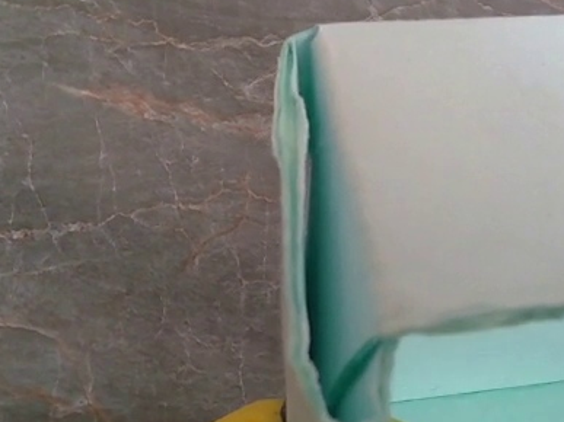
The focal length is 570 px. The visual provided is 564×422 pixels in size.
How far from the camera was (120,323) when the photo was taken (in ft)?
0.58

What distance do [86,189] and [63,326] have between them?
45 millimetres

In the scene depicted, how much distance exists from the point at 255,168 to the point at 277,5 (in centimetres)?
8.0

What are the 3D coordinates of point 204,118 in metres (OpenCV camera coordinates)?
(-0.028, -0.034, 0.215)

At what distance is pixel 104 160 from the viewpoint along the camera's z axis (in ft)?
0.64

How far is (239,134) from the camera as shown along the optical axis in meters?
0.22

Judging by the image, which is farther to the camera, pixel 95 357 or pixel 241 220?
pixel 241 220

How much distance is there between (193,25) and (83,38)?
4.2cm

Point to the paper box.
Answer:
[548,168]

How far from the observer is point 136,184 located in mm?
196

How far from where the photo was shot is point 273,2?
0.25m

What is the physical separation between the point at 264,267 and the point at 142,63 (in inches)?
3.42

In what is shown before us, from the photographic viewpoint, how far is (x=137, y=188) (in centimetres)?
19.5

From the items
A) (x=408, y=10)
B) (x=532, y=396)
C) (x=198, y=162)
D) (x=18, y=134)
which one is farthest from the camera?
(x=408, y=10)

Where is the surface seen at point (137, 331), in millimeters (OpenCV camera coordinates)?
(-45, 37, 179)

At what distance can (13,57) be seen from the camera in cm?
19.5

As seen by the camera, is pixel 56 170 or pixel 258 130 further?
pixel 258 130

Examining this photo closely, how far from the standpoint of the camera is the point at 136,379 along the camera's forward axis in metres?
0.17
